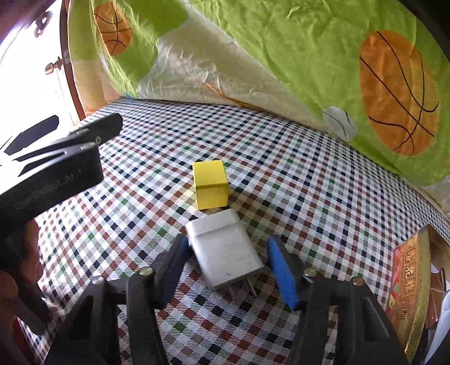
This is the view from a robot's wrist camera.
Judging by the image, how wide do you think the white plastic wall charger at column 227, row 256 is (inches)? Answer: 1.4 inches
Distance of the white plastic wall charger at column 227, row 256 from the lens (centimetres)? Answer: 9.9 centimetres
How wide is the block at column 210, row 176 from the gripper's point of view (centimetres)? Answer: 2.4 centimetres
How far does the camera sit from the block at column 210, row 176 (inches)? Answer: 5.0 inches
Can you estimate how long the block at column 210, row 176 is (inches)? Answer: 1.5 inches
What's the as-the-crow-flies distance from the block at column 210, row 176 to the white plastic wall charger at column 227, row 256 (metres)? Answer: 0.059 metres
